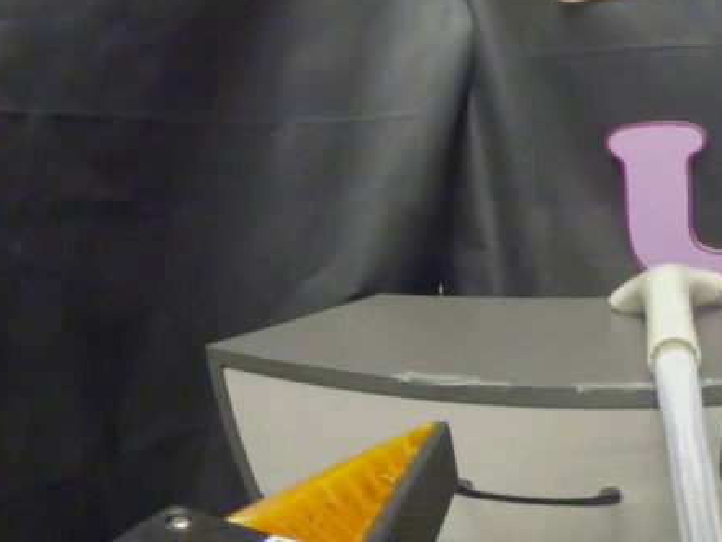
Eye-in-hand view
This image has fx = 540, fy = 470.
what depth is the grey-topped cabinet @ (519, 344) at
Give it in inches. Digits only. 14.8
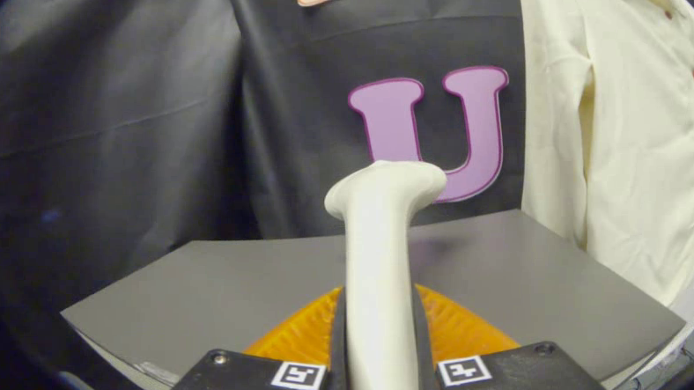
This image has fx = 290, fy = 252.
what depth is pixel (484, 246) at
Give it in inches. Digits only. 10.3
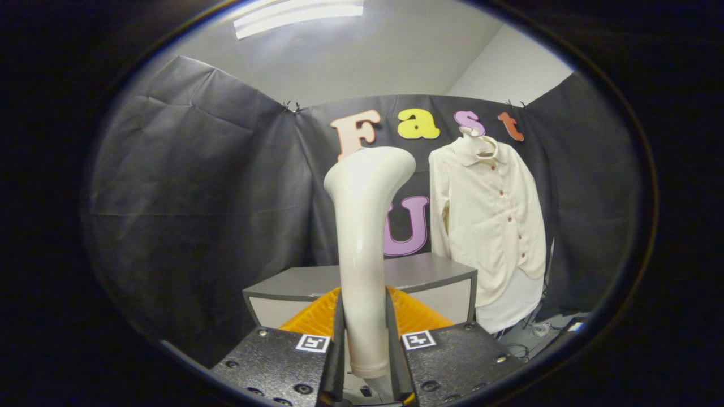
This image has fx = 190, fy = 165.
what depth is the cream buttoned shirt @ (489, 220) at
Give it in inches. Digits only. 18.5
